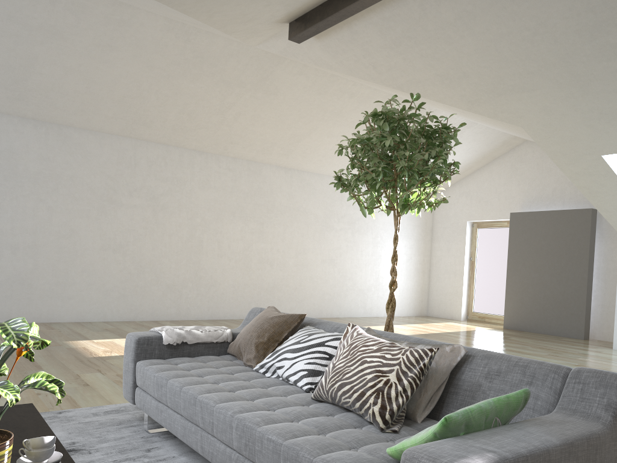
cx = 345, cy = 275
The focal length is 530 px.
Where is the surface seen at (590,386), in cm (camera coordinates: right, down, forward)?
(82, 37, 179)

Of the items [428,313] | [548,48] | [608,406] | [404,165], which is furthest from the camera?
[428,313]

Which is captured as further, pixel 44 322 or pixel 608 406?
pixel 44 322

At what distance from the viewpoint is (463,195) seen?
11.6 m

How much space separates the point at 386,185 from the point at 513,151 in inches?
334

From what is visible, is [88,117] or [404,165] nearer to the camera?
[404,165]

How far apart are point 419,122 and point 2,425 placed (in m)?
2.55

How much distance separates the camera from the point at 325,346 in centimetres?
263

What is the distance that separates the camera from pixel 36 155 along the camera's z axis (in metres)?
7.30

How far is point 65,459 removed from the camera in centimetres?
171

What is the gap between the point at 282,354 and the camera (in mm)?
2716

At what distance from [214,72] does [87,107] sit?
6.01 ft

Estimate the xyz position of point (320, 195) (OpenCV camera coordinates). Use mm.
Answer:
(-486, -1543, 10288)

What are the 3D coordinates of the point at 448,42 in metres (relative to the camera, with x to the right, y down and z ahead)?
(1.04, -2.36, 5.40)

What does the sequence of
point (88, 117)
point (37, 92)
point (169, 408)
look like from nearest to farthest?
1. point (169, 408)
2. point (37, 92)
3. point (88, 117)

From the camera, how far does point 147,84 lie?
23.0 ft

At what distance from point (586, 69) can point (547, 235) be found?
4.95 m

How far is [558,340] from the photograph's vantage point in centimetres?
884

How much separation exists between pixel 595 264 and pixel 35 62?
8.85m

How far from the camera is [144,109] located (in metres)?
7.47

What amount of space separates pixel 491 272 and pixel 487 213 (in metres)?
1.24

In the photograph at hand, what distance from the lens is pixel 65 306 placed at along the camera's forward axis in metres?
7.61

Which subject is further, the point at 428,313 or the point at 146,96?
the point at 428,313
